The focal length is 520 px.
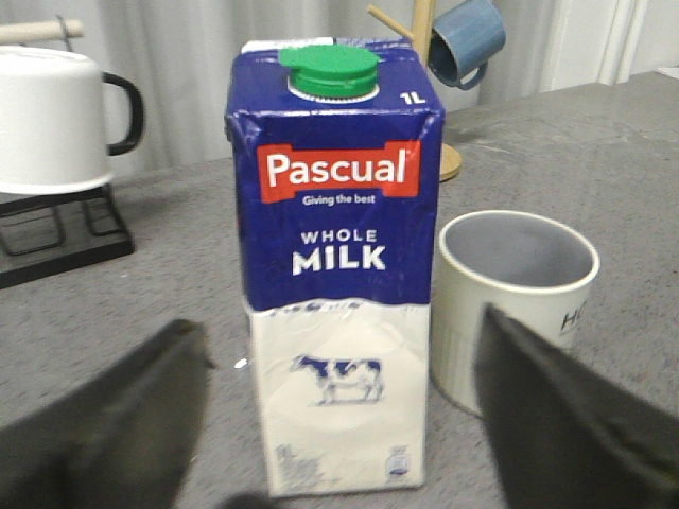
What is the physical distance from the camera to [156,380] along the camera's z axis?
85mm

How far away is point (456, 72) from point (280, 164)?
45.2 centimetres

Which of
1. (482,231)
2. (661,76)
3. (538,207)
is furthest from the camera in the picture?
(661,76)

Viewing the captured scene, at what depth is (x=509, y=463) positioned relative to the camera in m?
0.094

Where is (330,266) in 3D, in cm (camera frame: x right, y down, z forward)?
(-0.4, 1.3, 19.4)

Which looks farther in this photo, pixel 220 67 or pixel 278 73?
pixel 220 67

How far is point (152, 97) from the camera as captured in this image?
589 millimetres

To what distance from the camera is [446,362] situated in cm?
28.9

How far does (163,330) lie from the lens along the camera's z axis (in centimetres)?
9.8

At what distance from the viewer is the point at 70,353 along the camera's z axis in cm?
34.2

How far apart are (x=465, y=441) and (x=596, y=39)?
819mm

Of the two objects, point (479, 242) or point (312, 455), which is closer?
point (312, 455)

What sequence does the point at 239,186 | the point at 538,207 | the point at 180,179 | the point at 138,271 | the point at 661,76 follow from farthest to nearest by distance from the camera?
1. the point at 661,76
2. the point at 180,179
3. the point at 538,207
4. the point at 138,271
5. the point at 239,186

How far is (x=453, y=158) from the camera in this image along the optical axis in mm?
599

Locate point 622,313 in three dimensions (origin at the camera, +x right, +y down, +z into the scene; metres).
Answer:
(0.204, 0.060, 0.380)

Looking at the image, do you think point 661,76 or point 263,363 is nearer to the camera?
point 263,363

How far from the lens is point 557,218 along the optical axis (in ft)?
1.638

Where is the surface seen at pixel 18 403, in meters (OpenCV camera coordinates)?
(-0.188, 0.101, 0.306)

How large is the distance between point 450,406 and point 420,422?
0.068m

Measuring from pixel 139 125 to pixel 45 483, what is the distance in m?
0.408

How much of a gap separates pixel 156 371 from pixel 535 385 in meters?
0.063

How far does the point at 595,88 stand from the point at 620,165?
342 mm

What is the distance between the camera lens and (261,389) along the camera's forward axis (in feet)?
0.723
